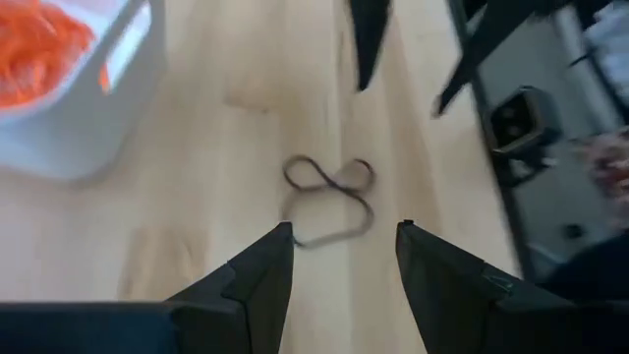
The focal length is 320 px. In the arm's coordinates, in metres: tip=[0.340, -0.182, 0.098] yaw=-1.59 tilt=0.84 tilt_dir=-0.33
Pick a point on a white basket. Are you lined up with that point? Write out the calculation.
White basket: pixel (64, 132)
Going straight down, the gripper lands at: (281, 277)
Offset right in the picture ~ -0.113 m
Offset up in the picture ~ 0.049 m
Picture right, in the arm's axes = (cos(yaw), sin(yaw)) = (cos(-1.59), sin(-1.59)) = (-0.019, -1.000)
Picture up, in the arm's axes = (-sin(yaw), cos(yaw)) = (1.000, -0.019)
Move = offset right * picture right + offset up * picture up = -0.113 * (-0.019, -1.000) + 0.049 * (1.000, -0.019) = (0.051, 0.112) m
Goal = tip + move = (0.340, -0.182) + (0.051, 0.112) = (0.391, -0.070) m
Length of the move = sqrt(0.051**2 + 0.112**2) = 0.123 m
Lined up (within 0.02 m)? 0.123 >= 0.02, so no
